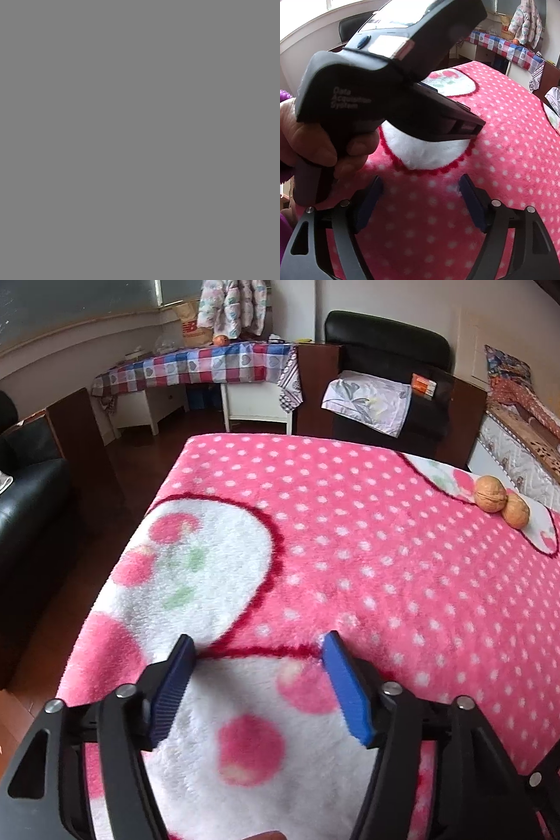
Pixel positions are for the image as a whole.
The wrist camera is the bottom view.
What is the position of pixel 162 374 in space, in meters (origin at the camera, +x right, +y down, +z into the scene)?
(-0.612, -1.029, 1.086)

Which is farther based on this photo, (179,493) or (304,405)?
(304,405)

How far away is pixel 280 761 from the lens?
0.280 ft

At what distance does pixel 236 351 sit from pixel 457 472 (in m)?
1.234

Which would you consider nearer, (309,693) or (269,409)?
(309,693)

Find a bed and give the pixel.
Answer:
[543,452]

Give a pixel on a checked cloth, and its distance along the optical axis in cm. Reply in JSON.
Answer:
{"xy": [199, 366], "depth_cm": 103.9}

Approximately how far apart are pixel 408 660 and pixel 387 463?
175mm

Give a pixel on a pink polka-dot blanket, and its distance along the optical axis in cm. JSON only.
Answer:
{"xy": [349, 548], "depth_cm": 16.0}

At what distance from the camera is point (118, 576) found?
13.3 centimetres

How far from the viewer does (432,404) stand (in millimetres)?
937

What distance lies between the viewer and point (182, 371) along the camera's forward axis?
107.1cm

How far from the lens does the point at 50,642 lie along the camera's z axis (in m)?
0.575

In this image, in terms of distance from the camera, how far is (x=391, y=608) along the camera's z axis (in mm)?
133

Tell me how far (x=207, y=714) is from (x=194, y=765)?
0.081 ft

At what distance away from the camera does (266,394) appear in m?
1.156

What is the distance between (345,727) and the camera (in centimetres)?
9.5

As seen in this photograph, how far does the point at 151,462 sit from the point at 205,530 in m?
1.316

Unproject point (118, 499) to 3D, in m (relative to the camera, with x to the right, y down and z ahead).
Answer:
(-0.647, -0.256, 0.913)

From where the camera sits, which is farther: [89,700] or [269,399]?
[269,399]
